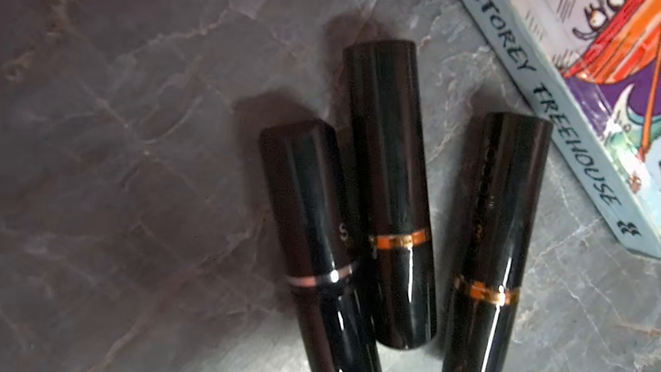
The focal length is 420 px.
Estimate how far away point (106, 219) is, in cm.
11.1
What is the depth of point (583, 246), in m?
0.151
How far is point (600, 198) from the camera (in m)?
0.140
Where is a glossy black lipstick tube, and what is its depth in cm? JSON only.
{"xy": [301, 160], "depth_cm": 10.3}
